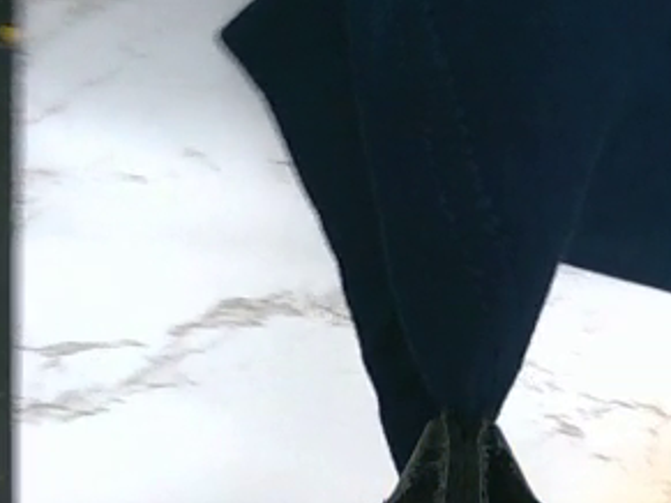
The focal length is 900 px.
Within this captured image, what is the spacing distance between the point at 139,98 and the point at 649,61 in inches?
4.86

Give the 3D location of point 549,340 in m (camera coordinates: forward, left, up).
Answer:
(0.272, -0.066, -0.027)

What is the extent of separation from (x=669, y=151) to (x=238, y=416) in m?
0.15

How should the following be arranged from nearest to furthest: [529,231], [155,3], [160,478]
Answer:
[155,3] → [529,231] → [160,478]

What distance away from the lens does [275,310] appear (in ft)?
0.84

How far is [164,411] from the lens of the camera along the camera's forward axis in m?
0.28

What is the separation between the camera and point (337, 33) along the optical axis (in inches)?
8.24

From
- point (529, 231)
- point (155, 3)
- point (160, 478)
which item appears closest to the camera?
point (155, 3)

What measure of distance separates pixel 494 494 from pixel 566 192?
0.472 feet

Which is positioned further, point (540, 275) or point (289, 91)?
point (540, 275)

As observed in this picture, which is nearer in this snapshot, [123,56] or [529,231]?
[123,56]

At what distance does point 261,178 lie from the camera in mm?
232

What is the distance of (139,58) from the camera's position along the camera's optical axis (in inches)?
8.32

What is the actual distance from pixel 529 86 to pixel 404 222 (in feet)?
0.15

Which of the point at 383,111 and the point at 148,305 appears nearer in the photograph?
the point at 383,111

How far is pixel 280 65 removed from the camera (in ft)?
0.70

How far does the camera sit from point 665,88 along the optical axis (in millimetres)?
227

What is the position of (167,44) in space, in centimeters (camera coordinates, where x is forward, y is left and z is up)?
(21.0, 3.6, 4.5)

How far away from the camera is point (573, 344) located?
27.4 centimetres

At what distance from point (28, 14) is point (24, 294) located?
76 mm

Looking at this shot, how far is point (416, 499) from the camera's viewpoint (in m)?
0.11

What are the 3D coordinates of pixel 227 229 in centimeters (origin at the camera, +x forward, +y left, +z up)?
(24.0, 2.7, 0.5)

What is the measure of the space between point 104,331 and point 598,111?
0.474 feet
